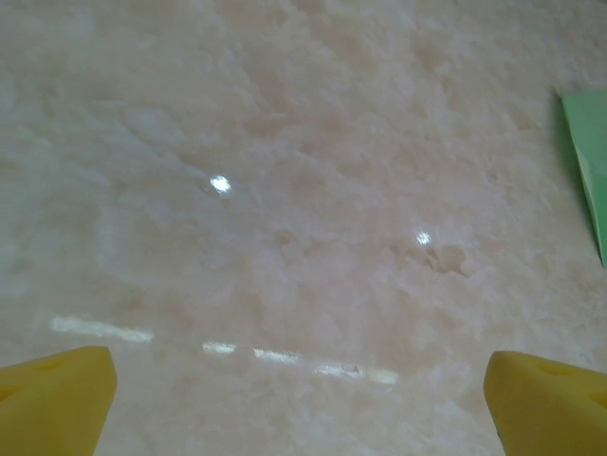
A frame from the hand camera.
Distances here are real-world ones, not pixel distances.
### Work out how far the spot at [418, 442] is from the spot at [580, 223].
287 mm

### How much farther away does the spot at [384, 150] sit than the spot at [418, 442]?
61 mm

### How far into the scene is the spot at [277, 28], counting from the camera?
338 mm

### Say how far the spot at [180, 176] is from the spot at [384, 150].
179 mm

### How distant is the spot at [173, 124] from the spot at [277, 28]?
139 mm

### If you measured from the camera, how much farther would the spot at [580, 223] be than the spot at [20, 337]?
164 mm

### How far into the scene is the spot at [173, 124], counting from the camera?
286 mm

